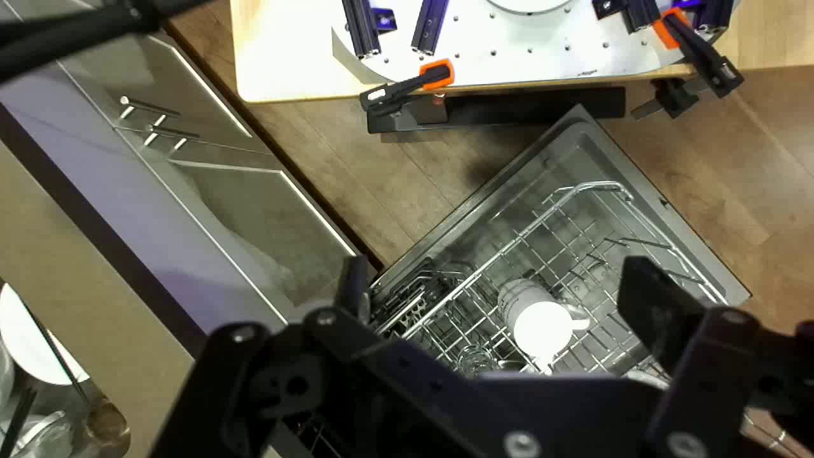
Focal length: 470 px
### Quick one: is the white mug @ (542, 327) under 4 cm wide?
no

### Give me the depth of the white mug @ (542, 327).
64.6 cm

